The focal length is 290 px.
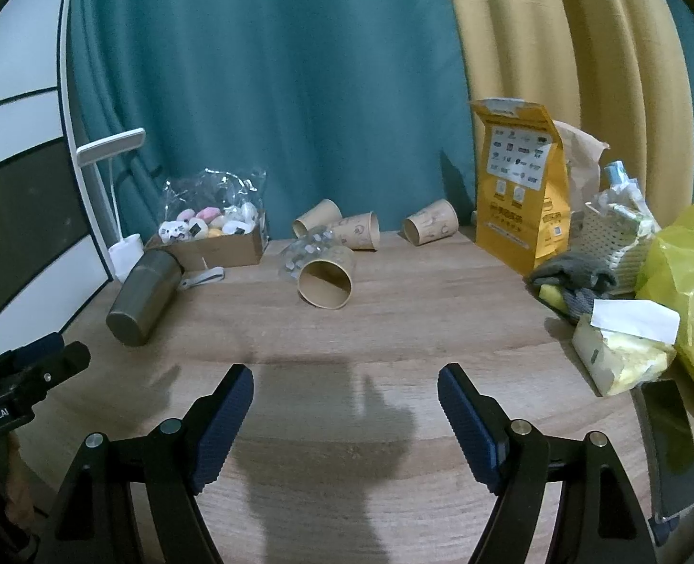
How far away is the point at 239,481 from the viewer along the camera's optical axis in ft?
0.65

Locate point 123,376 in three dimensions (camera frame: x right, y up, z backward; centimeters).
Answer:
(-30.4, -12.8, -30.0)

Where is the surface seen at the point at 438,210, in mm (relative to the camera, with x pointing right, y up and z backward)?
(166, 131, -507)

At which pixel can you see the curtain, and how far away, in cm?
(413,166), 52.7 cm

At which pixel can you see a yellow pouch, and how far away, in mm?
(522, 190), 355 mm

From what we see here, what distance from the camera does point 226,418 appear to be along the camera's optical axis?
0.08 meters

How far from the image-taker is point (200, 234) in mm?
502

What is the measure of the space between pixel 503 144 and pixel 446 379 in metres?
0.42

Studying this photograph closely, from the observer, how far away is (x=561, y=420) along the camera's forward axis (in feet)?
0.66

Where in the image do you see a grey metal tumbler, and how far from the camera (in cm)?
(143, 298), 35.5 cm

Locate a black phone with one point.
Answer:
(670, 434)

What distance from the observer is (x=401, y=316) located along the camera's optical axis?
0.37m

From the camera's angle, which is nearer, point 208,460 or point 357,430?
point 208,460

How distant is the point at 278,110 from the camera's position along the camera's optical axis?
495 millimetres

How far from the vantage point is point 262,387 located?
29.0cm

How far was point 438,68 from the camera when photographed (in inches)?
16.73

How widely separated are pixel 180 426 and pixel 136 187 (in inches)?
26.46

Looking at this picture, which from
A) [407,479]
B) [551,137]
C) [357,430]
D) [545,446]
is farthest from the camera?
[551,137]

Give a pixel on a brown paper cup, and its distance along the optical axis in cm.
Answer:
(327, 281), 43.5 cm

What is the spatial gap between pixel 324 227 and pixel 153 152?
0.44 m

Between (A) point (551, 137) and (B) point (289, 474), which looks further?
(A) point (551, 137)

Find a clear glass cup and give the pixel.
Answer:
(302, 257)

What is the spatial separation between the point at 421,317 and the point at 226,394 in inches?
12.08
